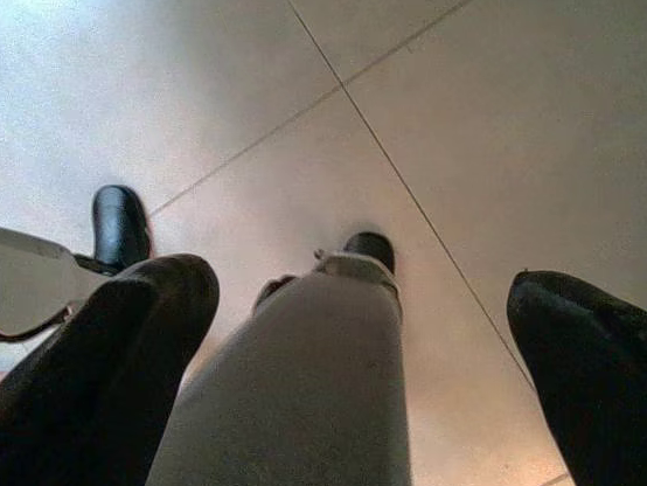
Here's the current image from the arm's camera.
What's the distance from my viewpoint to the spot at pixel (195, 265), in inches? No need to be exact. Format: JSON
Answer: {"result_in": 4}
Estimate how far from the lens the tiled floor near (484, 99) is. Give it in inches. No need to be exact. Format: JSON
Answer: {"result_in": 22}
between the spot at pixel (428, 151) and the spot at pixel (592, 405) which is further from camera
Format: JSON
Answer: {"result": "spot at pixel (428, 151)"}
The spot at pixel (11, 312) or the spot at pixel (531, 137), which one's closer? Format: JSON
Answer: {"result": "spot at pixel (11, 312)"}
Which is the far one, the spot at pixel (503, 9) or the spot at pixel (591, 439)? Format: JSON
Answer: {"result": "spot at pixel (503, 9)"}
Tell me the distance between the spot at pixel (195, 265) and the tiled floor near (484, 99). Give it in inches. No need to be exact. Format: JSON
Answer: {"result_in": 21}
